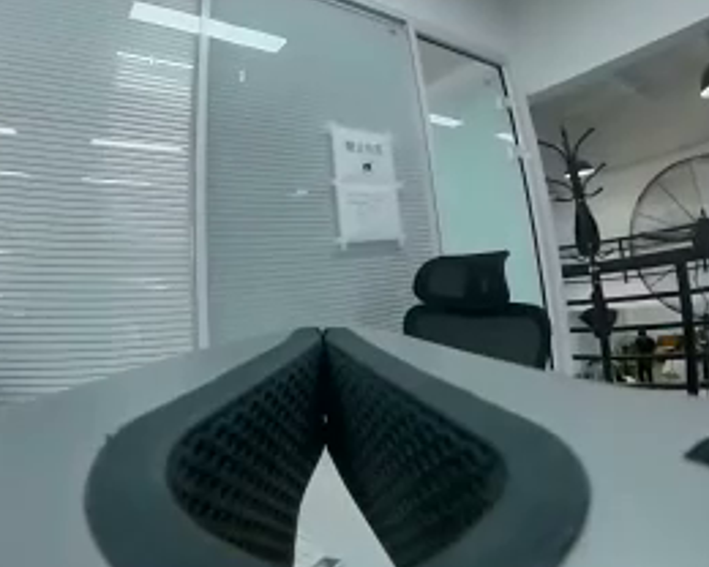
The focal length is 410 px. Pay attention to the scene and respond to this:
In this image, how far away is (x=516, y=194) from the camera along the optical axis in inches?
93.42

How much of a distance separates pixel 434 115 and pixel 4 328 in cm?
192.3

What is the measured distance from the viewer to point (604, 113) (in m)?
3.57

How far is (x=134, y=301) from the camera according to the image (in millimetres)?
1094

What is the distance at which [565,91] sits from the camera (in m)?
2.34

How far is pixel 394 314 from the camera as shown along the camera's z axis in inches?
65.93

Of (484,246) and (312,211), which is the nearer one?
(312,211)

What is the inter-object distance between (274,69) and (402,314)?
3.539 ft

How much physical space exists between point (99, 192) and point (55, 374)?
505 millimetres

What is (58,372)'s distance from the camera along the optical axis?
3.211 feet

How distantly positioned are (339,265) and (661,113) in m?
4.08

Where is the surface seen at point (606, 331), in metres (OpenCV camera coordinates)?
(1.247, 0.302, 2.003)

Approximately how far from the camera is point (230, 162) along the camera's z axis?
1246 millimetres

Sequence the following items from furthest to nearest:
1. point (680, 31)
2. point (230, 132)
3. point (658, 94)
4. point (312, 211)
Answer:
point (658, 94), point (680, 31), point (312, 211), point (230, 132)

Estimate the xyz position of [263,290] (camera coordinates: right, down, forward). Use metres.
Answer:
(-0.288, 0.028, 1.330)

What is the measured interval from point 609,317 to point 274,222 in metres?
1.71

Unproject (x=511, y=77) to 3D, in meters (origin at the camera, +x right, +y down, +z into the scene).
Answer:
(1.068, -1.284, 2.386)

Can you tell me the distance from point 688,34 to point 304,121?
7.433 feet

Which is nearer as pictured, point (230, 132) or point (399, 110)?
point (230, 132)

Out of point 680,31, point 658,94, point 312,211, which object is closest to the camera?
point 312,211

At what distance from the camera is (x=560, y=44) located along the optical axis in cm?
218.7

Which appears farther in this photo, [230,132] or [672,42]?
[672,42]

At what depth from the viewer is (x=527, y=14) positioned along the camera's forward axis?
2304 millimetres
